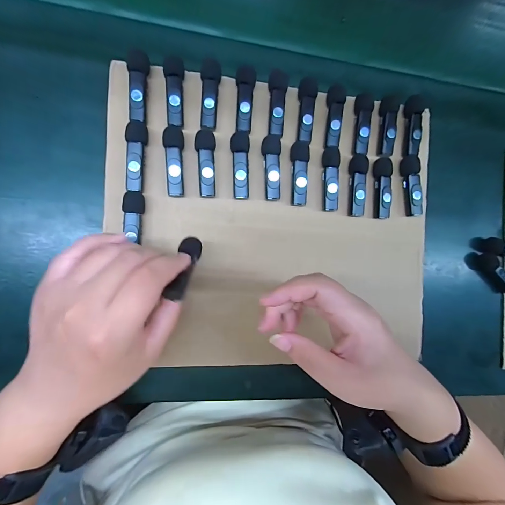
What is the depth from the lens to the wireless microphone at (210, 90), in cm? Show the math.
Edges: (211, 58), (211, 131)
Actual size across the line of sight ~ 7.1 cm
Apparent size = 131 - 58 = 73 px
Focal length ~ 280 px
Depth = focal length * actual size / apparent size = 280 * 7.1 / 73 = 27.2 cm
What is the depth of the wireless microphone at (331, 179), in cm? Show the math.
Edges: (331, 146), (331, 211)
Actual size across the line of sight ~ 6.8 cm
Apparent size = 211 - 146 = 65 px
Depth = focal length * actual size / apparent size = 280 * 6.8 / 65 = 29.3 cm
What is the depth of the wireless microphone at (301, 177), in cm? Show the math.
Edges: (299, 141), (299, 206)
Actual size across the line of sight ~ 6.8 cm
Apparent size = 206 - 141 = 65 px
Depth = focal length * actual size / apparent size = 280 * 6.8 / 65 = 29.3 cm
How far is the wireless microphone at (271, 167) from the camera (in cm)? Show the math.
Edges: (271, 134), (271, 200)
Actual size across the line of sight ~ 6.7 cm
Apparent size = 200 - 134 = 66 px
Depth = focal length * actual size / apparent size = 280 * 6.7 / 66 = 28.4 cm
